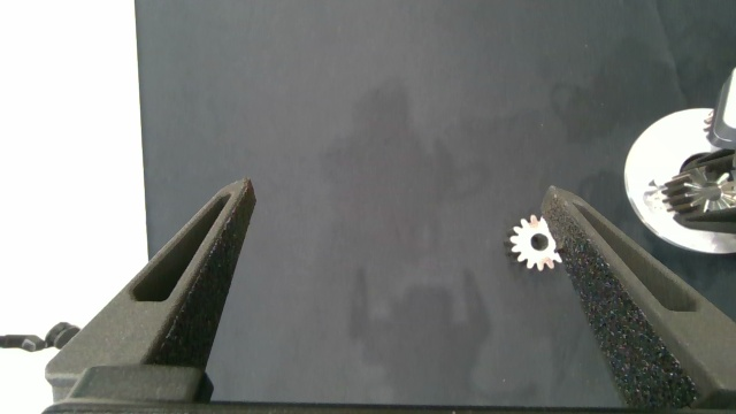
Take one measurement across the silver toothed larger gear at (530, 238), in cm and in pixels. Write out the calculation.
Real size ≈ 4.8 cm
Edges: (522, 220), (543, 268)
Apparent size = √((543 - 522)² + (268 - 220)²) = 52 px
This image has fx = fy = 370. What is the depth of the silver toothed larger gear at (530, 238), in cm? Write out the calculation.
Depth = focal length × real size / apparent size = 370 × 4.8 / 52 = 34.2 cm
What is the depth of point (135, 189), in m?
0.439
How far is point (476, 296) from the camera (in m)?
0.366
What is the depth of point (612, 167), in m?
0.370
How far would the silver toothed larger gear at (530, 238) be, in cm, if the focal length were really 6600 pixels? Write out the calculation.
Depth = focal length × real size / apparent size = 6600 × 4.8 / 52 = 609.2 cm
